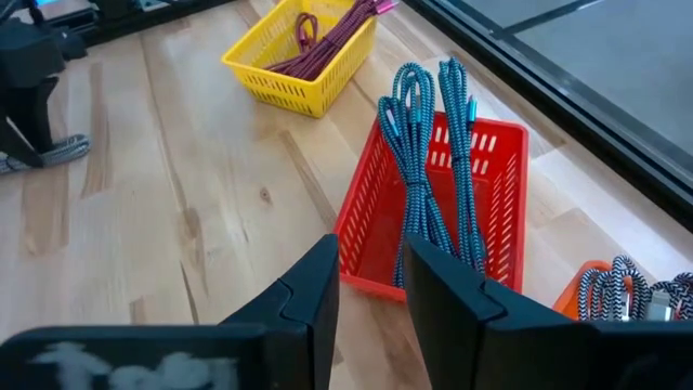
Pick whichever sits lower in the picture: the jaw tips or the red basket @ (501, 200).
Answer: the jaw tips
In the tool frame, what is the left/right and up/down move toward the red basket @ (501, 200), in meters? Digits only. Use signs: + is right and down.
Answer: [0.104, 0.039]
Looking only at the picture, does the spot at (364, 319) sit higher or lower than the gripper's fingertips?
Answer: lower
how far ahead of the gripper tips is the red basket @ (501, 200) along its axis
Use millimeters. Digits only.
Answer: 143
